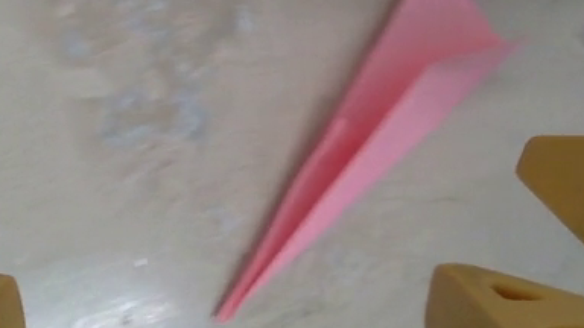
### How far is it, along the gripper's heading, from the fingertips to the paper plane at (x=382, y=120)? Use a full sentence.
Only counting the approach direction, the paper plane at (x=382, y=120) is forward of the fingertip plane by 6.9 inches.

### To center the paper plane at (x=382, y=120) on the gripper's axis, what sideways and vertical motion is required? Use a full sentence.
It's 3.1 inches right and 2.7 inches down in the gripper's frame.

